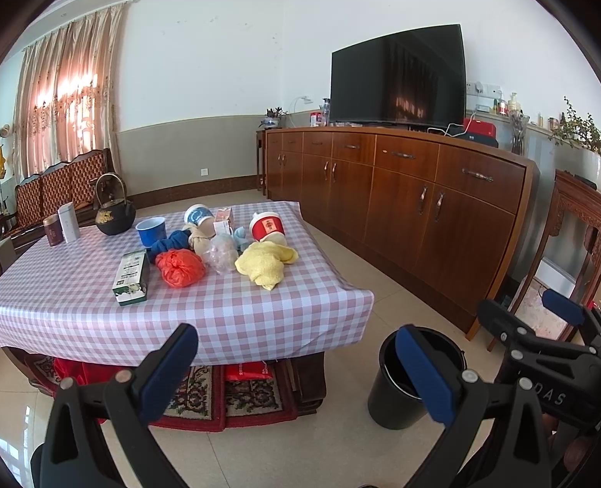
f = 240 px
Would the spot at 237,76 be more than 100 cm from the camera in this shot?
Yep.

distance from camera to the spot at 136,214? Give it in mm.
From where the picture was taken, the spot at 136,214 is about 2202 mm away.

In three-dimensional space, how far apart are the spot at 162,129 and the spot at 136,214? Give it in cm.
The direct distance between the spot at 162,129 and the spot at 136,214 works out to 102.2 cm.

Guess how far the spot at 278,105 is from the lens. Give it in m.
The spot at 278,105 has a depth from the camera of 2.662 m.

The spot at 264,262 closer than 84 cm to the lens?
Yep.

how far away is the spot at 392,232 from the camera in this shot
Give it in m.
From the lens, the spot at 392,232 is about 1.136 m away.

